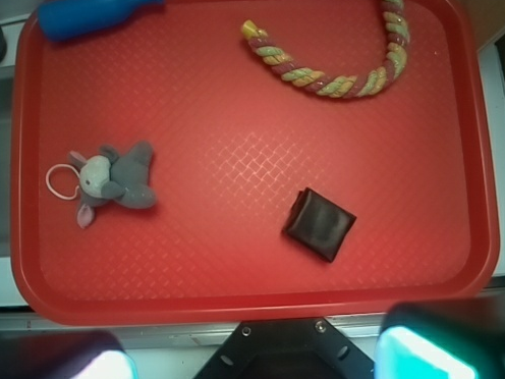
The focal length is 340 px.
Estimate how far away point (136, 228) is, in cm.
27.5
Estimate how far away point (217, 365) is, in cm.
25.0
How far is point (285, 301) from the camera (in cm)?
26.5
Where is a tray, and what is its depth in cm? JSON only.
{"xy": [255, 290], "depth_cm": 27.5}
